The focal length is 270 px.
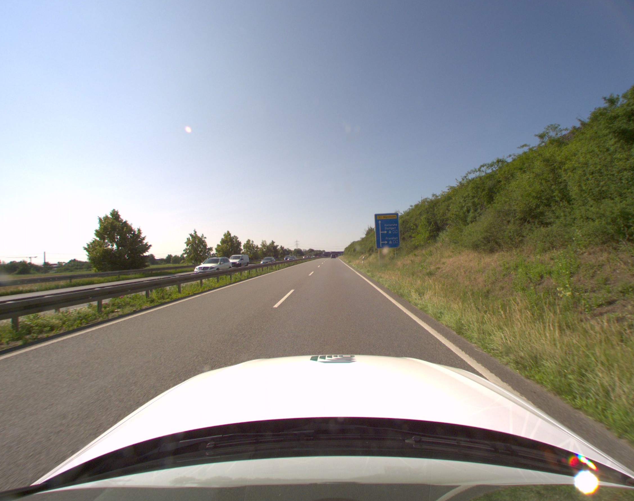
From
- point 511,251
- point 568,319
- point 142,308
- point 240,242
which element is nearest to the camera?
point 568,319

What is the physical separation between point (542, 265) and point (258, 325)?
8264 millimetres

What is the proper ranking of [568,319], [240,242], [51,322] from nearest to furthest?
[568,319] → [51,322] → [240,242]

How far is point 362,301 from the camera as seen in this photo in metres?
8.40

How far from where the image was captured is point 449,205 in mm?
19952

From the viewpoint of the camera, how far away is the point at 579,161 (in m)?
7.91

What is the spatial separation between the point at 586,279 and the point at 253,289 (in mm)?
10991

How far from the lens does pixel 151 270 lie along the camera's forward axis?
1051 inches

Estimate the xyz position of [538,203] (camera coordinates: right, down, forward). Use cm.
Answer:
(767, -159, 907)

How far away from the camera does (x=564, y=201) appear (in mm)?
8434

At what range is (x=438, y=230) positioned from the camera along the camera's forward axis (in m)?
22.6

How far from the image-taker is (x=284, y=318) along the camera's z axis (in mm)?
6424

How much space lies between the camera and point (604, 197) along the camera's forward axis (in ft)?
23.6

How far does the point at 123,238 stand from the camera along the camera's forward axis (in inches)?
1108

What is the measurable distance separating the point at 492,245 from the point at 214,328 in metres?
11.6

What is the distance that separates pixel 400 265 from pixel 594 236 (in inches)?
622

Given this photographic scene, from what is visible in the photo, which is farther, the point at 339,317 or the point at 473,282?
the point at 473,282

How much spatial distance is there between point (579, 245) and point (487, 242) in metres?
4.42

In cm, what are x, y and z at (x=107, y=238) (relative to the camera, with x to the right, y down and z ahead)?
(-2064, -121, 2790)

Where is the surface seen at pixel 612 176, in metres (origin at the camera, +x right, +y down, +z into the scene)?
(7.95, -1.96, 6.96)

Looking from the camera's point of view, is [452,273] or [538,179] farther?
[452,273]

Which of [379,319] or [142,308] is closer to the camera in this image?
[379,319]

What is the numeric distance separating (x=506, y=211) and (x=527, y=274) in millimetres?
3750
